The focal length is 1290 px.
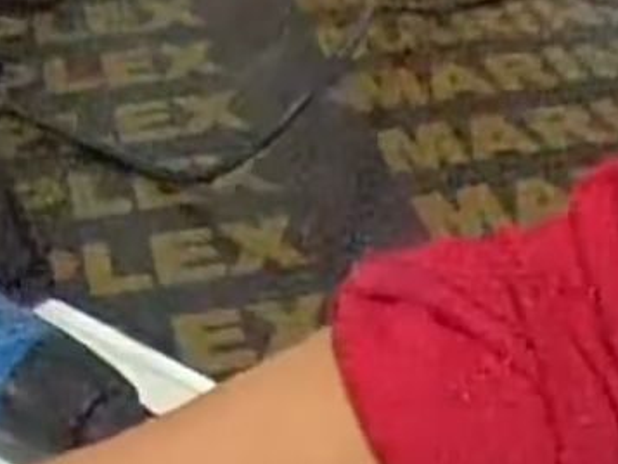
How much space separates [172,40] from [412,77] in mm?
125

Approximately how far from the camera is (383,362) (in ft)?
0.99

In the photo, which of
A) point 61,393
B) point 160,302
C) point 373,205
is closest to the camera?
point 61,393

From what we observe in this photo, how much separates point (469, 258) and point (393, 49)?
33.5 cm

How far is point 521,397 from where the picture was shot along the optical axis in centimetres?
29.6

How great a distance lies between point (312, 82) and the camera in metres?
0.61

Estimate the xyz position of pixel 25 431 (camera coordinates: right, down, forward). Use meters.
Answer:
(-0.088, 0.062, 0.394)

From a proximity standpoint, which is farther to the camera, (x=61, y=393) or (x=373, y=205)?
(x=373, y=205)

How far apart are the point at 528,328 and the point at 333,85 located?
318mm

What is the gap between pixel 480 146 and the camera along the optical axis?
0.57 metres

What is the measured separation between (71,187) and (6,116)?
0.07 metres

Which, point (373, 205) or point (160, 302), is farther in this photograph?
point (373, 205)

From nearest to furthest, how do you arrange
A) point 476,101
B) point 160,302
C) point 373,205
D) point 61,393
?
point 61,393 < point 160,302 < point 373,205 < point 476,101

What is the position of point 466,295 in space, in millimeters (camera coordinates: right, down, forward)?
(37, 15, 309)

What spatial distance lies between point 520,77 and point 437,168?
0.09 meters

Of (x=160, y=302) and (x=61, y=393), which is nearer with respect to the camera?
(x=61, y=393)

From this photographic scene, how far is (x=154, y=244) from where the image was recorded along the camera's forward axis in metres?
0.51

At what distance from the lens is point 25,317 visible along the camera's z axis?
0.40m

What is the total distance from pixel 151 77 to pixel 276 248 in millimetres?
160

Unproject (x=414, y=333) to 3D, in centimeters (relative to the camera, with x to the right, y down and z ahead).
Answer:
(2.5, 2.4, 30.5)

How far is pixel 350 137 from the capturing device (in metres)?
0.57

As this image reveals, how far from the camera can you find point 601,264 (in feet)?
1.01

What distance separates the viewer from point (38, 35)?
0.65 metres
